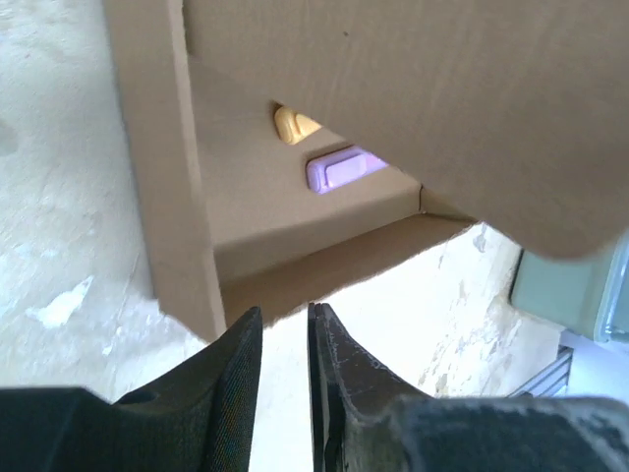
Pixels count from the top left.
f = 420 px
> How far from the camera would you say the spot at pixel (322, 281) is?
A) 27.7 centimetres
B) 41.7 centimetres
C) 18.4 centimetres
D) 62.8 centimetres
A
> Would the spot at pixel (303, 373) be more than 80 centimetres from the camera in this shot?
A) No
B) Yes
A
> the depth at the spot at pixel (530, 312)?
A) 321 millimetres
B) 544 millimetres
B
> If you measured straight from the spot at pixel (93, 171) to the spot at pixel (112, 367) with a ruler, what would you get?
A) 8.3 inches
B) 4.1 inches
B
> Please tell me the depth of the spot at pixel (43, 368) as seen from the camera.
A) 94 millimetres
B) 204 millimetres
B
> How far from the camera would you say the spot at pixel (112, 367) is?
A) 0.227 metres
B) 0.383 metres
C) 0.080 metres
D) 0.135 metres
A
